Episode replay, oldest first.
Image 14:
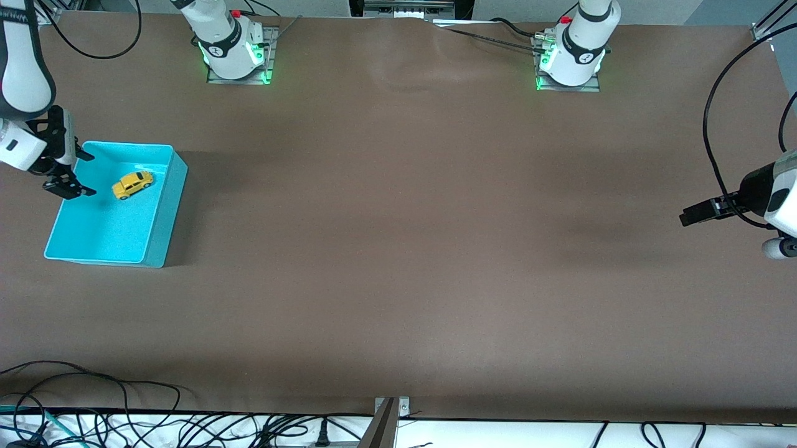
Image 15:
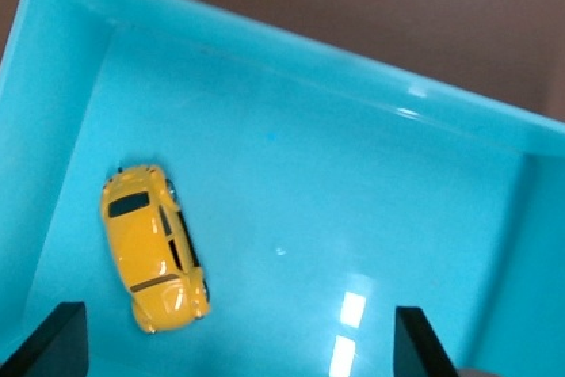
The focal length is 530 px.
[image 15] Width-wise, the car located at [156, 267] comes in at 45 mm.
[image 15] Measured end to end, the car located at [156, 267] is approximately 103 mm.
